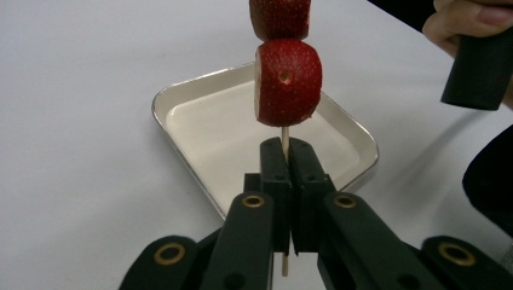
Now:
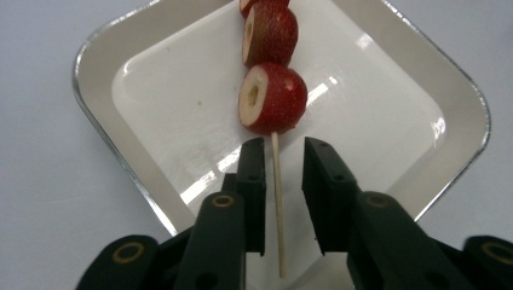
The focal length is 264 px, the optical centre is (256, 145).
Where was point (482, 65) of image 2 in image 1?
[380, 130]
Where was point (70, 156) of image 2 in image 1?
[137, 149]
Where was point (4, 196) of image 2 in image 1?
[96, 165]
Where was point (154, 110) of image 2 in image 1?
[189, 131]
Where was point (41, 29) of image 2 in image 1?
[128, 87]
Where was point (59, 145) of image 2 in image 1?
[131, 143]
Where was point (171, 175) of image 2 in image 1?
[196, 164]
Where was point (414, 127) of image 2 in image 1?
[340, 155]
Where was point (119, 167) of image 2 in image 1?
[165, 157]
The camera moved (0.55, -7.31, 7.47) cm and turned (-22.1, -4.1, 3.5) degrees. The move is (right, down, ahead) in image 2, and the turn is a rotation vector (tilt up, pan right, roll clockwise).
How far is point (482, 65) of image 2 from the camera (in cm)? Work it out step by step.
Match in image 1: (380, 130)
Lens distortion: small
Without the rotation = (380, 130) rotated by (22.1, 4.1, -3.5) degrees = (415, 7)
Shift in x = 415 - 482 = -67 px
Pixels from centre = 415 - 256 = 159 px
Depth = (focal length * move right - pixels from centre * move ahead) / shift = (264 * 0.55 - 159 * 7.47) / (-67) = (145.2 - 1187.73) / (-67) = -1042.53 / (-67) = 15.6 cm
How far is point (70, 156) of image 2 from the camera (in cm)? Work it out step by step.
Match in image 1: (137, 149)
Lens distortion: small
Without the rotation = (137, 149) rotated by (22.1, 4.1, -3.5) degrees = (150, 51)
Shift in y = 51 - 156 = -105 px
Pixels from centre = 51 - 145 = -94 px
Depth = (focal length * move down - pixels from centre * move ahead) / shift = (264 * (-7.31) - (-94) * 7.47) / (-105) = (-1929.84 - (-702.18)) / (-105) = -1227.66 / (-105) = 11.7 cm
